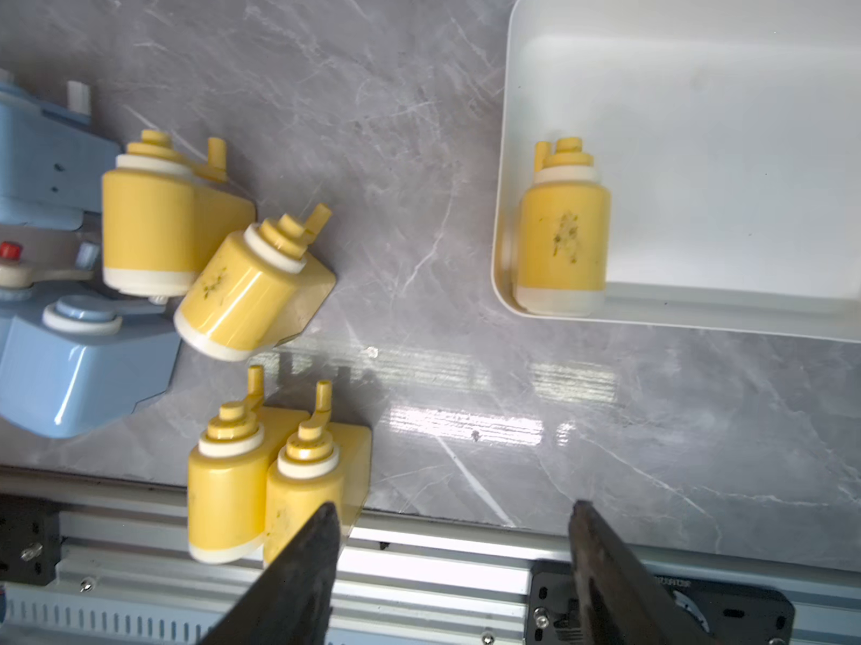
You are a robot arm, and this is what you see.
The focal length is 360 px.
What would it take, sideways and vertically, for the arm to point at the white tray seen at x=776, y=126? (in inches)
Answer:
I'd say 8.5 inches right and 3.4 inches up.
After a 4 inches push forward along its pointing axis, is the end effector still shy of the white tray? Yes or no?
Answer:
Yes
